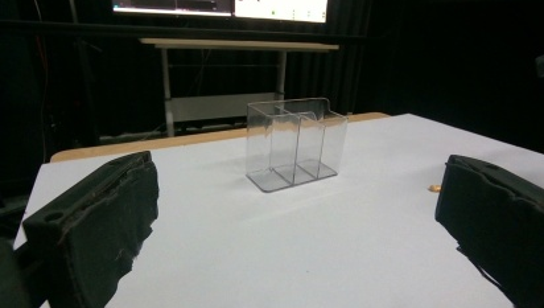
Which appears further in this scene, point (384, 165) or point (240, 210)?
point (384, 165)

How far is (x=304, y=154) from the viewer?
37.3 cm

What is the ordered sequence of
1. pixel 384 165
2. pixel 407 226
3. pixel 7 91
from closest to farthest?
pixel 407 226
pixel 384 165
pixel 7 91

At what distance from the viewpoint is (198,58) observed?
2033 millimetres

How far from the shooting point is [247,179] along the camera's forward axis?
0.396m

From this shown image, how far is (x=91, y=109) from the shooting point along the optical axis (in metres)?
1.374

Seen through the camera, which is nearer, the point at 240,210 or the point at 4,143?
the point at 240,210

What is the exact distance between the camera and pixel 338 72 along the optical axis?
272.2 centimetres

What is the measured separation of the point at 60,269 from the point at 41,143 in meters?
1.434

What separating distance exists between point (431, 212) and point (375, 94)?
137.9cm

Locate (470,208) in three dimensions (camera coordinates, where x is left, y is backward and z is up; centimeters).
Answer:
(-5.5, -8.0, -1.5)

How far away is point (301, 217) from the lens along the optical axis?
0.323m

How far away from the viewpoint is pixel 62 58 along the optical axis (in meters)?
1.511

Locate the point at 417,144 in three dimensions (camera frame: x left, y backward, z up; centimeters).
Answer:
(-28.8, -56.7, 1.8)

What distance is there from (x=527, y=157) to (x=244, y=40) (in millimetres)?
1016

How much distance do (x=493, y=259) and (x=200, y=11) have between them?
1.760 meters

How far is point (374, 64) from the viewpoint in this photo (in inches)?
61.99

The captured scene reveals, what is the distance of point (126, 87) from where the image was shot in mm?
2056

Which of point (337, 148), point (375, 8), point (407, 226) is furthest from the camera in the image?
point (375, 8)

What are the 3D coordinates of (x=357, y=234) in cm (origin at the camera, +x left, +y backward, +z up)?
(-8.9, -30.2, -8.5)

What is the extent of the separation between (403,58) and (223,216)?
56.72 inches

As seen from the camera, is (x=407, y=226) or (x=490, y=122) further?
(x=490, y=122)

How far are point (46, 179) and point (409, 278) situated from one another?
43.1cm
